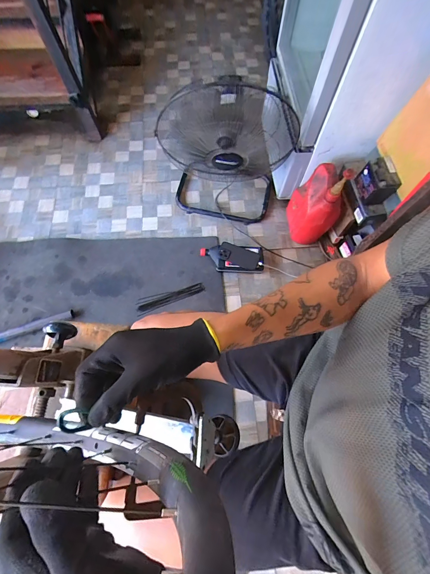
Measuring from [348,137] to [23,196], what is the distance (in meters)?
1.388

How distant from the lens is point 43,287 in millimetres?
1096

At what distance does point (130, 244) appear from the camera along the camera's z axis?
120.8cm

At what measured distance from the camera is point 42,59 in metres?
1.170

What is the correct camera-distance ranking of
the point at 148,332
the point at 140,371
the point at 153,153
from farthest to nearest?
1. the point at 153,153
2. the point at 148,332
3. the point at 140,371

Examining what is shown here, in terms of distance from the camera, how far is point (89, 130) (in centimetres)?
130.7

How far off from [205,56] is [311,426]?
166.4 cm

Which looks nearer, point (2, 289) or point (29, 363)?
point (29, 363)

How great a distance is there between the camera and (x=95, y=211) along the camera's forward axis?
1.256 metres

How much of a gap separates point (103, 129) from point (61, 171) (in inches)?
11.36

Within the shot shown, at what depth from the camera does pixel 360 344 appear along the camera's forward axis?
0.342m

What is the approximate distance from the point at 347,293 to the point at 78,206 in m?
1.249

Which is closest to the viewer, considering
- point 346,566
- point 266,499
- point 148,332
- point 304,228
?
point 148,332

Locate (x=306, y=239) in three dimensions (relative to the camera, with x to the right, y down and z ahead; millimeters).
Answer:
(379, -195, 1142)

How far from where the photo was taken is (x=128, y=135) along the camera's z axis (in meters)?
1.363

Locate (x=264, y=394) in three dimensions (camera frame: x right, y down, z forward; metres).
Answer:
(0.100, 0.214, 0.551)

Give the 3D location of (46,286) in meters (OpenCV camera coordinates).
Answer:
(-0.672, -0.001, 1.098)

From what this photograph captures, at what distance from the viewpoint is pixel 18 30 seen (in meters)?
1.120

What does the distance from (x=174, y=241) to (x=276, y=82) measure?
77.4cm

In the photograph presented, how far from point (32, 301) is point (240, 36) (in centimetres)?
170.5

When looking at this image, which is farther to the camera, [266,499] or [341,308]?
[266,499]

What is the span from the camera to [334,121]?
905mm

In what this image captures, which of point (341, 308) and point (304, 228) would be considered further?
point (304, 228)
